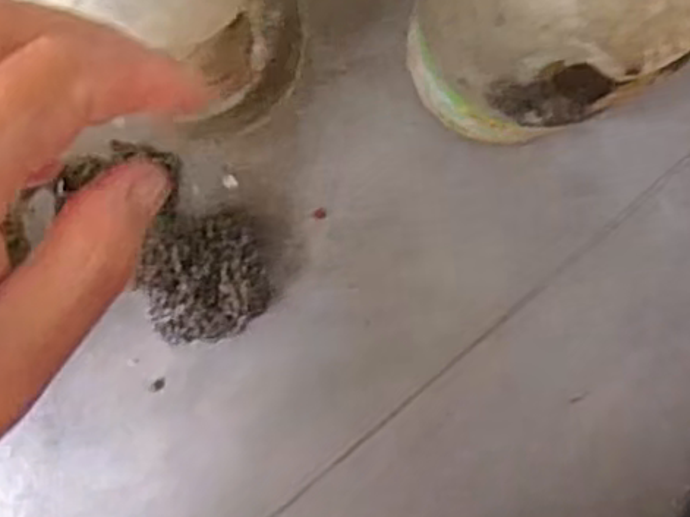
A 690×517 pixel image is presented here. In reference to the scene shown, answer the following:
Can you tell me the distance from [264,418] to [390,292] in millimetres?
109

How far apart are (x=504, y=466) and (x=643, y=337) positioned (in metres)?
0.114

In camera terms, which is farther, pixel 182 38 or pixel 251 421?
pixel 251 421

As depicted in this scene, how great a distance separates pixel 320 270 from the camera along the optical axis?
0.579 meters

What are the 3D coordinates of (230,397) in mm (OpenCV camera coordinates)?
(-69, 85, 579)

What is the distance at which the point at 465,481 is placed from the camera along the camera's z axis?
59.0 cm

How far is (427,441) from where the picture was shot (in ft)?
1.923

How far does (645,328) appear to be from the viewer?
1.893ft

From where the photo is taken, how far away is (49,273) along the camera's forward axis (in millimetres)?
213

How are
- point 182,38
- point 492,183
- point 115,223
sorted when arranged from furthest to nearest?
point 492,183
point 182,38
point 115,223

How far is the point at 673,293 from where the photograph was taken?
1.897 feet

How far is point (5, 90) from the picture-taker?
20.0 centimetres

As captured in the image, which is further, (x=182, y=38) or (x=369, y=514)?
(x=369, y=514)

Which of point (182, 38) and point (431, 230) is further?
point (431, 230)

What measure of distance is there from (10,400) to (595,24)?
0.224 meters

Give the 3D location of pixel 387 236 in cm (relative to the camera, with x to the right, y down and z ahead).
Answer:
(2.6, -1.3, 57.7)

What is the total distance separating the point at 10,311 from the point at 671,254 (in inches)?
18.02

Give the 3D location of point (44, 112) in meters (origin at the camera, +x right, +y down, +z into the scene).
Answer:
(-0.065, -0.032, 0.204)

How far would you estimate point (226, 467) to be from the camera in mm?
581

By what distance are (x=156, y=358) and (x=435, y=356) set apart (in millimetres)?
169

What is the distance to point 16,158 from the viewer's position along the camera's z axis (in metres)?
0.202

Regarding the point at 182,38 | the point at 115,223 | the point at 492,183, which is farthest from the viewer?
the point at 492,183

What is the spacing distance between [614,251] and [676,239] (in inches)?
1.47
